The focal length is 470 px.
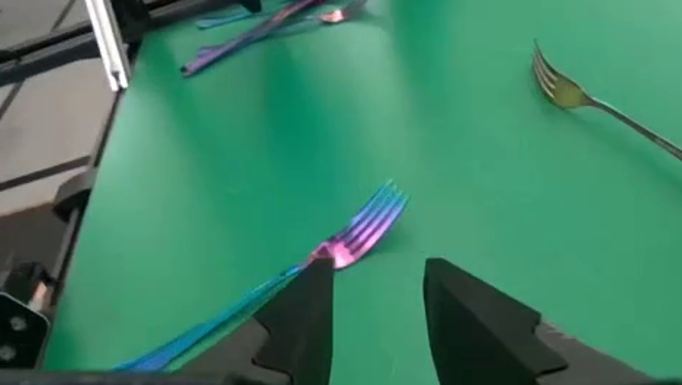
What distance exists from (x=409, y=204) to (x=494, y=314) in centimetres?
21.6

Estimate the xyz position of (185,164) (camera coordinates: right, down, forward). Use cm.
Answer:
(-12.5, -2.2, 37.5)

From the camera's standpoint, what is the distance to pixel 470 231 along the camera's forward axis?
0.873 feet

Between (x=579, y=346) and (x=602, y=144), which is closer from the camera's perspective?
(x=579, y=346)

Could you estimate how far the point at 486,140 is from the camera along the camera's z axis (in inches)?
12.23

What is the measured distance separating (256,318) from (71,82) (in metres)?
3.140

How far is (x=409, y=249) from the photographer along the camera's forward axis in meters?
0.269

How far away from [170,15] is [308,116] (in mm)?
312

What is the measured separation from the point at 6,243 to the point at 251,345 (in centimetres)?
220.4

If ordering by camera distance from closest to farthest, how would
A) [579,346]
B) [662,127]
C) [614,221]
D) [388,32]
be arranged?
1. [579,346]
2. [614,221]
3. [662,127]
4. [388,32]

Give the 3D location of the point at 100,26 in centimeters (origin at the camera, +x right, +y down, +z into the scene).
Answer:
(-26.5, -18.3, 51.1)

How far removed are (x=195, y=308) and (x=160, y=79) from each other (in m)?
0.302

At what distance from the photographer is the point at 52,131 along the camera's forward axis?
7.792 ft

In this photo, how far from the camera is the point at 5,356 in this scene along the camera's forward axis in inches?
10.07

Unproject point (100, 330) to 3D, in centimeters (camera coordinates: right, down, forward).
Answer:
(-14.7, 8.4, 28.3)

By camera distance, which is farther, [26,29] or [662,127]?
[26,29]

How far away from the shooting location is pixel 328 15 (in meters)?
0.481

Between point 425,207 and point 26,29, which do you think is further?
point 26,29

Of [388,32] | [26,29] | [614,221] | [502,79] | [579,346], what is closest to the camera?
[579,346]

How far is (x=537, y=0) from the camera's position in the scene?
40.6 centimetres

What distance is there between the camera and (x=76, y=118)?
2.408m

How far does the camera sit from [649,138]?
27.8 cm

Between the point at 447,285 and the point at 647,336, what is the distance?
0.171 metres
